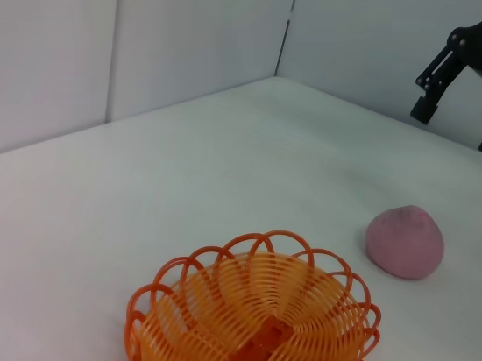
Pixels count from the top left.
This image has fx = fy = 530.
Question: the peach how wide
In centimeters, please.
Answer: 6.2 centimetres

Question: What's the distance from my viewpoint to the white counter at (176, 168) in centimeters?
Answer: 50.7 centimetres

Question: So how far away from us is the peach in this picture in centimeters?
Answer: 42.5 centimetres

